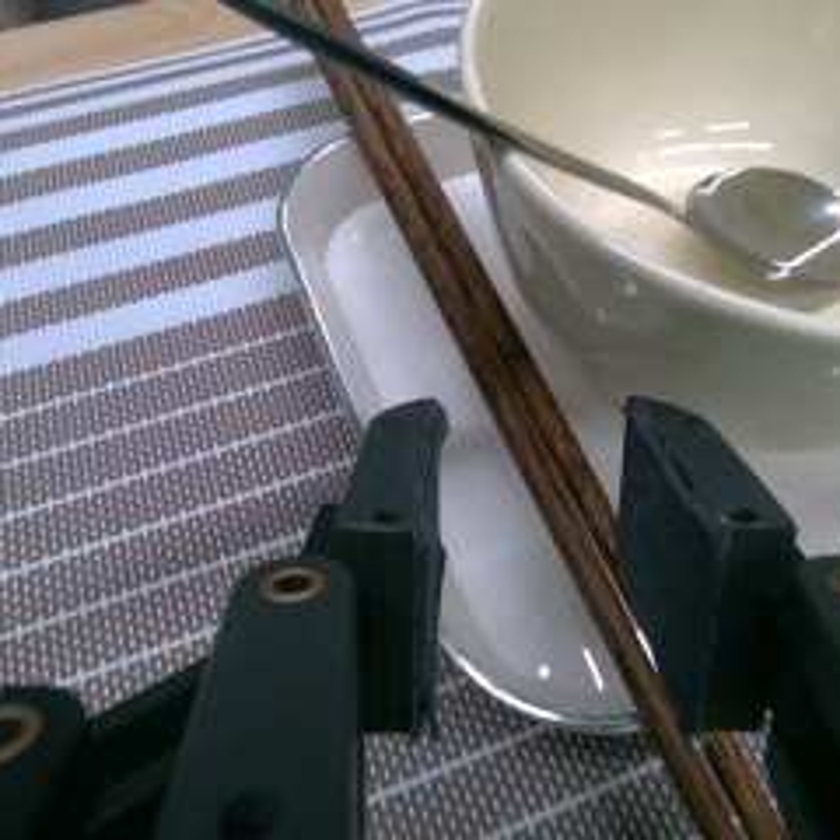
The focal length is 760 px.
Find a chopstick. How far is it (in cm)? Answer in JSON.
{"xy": [575, 509], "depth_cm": 12.0}
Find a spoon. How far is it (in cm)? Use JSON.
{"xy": [771, 218], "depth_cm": 17.3}
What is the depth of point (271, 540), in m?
0.152
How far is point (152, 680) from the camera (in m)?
0.137
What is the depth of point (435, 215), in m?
0.163
